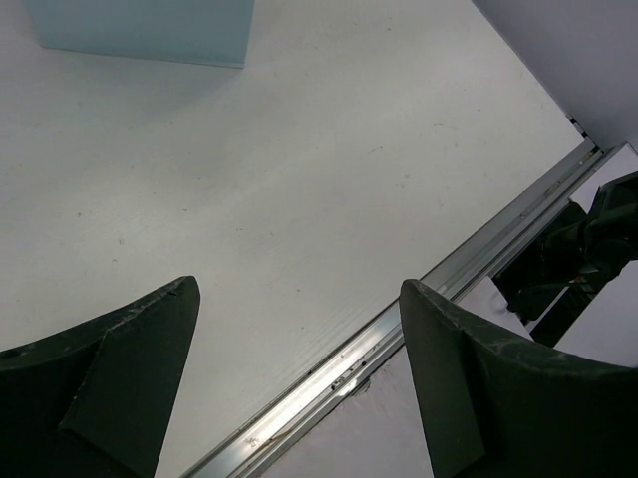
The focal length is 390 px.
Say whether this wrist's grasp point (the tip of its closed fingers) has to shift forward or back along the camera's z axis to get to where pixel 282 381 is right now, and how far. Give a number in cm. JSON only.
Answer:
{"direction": "forward", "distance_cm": 21.8}

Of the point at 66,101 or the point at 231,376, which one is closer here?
the point at 231,376

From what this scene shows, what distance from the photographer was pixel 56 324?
12.89 inches

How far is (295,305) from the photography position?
39.4 centimetres

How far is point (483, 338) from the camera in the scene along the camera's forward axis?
86 mm

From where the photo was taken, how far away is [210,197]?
0.401m

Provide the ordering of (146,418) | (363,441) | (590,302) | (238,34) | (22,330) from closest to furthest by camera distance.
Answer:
(146,418)
(22,330)
(363,441)
(238,34)
(590,302)

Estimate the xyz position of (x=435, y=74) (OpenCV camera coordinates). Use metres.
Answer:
(0.176, -0.240, 0.553)

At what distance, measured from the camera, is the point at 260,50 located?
47.6cm

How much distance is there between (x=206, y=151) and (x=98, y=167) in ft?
0.347

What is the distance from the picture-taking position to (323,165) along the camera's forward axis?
0.453 m

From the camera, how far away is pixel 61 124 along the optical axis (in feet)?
1.240

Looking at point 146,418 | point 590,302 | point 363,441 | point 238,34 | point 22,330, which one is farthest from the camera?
point 590,302

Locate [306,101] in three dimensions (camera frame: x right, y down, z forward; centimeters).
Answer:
(-0.6, -17.2, 47.3)

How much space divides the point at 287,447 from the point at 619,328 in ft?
1.540

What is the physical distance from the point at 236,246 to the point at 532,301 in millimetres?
366

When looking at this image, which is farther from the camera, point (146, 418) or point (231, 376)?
point (231, 376)

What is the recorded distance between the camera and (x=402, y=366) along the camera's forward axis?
1.324 ft

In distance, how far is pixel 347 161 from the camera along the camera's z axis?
0.464 metres

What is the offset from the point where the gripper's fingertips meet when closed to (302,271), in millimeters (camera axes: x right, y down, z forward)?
(-4, 13, 257)

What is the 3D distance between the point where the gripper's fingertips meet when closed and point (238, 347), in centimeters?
23.9

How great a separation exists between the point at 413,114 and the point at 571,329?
34.5cm

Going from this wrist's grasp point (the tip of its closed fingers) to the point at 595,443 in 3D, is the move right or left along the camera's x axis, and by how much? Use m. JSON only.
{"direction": "right", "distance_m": 0.043}

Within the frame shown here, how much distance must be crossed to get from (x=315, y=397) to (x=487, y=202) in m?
0.332

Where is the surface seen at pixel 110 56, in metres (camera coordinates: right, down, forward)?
(-0.216, -0.200, 0.415)

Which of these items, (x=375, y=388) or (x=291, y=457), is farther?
(x=375, y=388)

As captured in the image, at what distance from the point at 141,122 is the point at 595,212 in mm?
493
